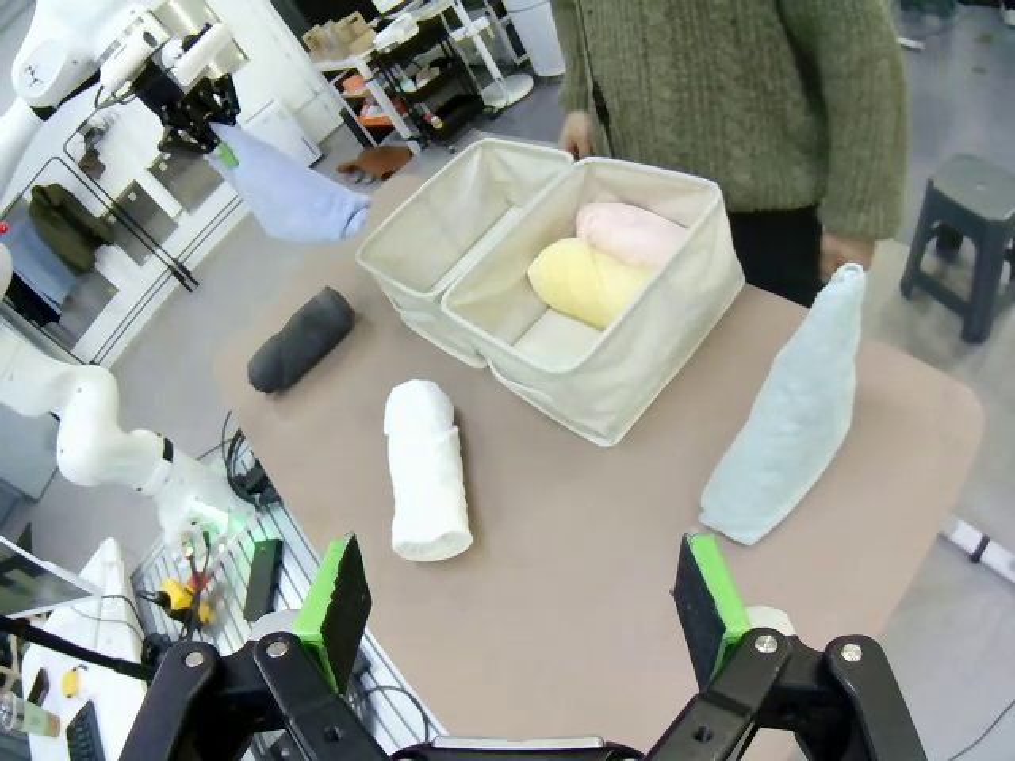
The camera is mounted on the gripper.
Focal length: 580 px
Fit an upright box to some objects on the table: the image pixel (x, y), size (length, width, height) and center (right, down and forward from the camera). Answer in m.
white rolled towel: [800, 419], [0.184, 0.065, 0.201], [0.230, 0.037, 0.434] m
beige fabric storage bin: [595, 384], [0.302, 0.239, 0.139], [0.104, -0.104, 0.650] m
white rolled towel: [425, 465], [0.206, 0.079, 0.077], [-0.082, 0.105, 0.643] m

